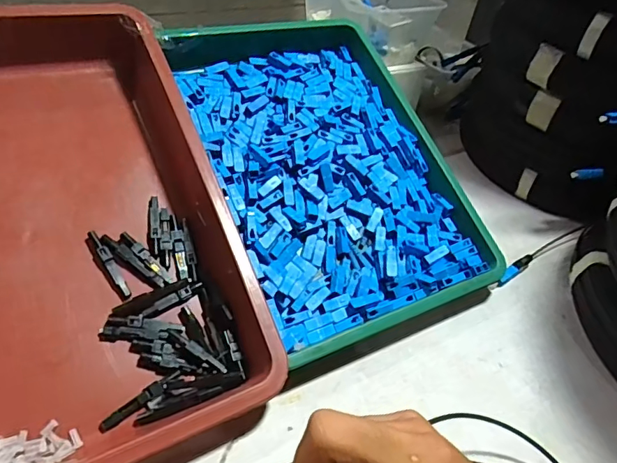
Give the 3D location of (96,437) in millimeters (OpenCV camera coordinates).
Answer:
(-135, 132, 312)

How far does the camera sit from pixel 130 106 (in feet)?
1.40

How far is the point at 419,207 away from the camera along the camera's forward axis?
46.4 cm

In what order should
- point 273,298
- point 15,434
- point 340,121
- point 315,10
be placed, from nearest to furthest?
point 15,434 < point 273,298 < point 340,121 < point 315,10

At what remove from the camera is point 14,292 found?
1.103 feet

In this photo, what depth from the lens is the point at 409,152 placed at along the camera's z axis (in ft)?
1.56

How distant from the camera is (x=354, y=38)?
0.53 m

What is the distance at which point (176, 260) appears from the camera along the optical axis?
37.9 cm

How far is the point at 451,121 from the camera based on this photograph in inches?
26.47

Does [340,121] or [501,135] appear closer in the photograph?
[340,121]

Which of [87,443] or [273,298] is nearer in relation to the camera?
[87,443]

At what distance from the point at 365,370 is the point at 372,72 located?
30.7 centimetres

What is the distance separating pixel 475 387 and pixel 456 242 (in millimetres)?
132

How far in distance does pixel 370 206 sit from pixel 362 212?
0.035 feet

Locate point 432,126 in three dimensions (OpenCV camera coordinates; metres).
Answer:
(0.172, -0.147, 0.681)

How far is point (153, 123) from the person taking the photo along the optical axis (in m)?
0.43

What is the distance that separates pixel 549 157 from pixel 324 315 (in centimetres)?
30.7

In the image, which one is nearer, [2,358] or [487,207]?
[2,358]

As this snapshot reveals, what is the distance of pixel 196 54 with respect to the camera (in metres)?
0.49

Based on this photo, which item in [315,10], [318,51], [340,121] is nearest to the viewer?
[340,121]

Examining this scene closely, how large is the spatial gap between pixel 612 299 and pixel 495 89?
264mm

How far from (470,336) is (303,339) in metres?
0.15

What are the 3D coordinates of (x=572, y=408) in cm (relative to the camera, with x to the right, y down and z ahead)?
(19.8, 13.3, 37.0)
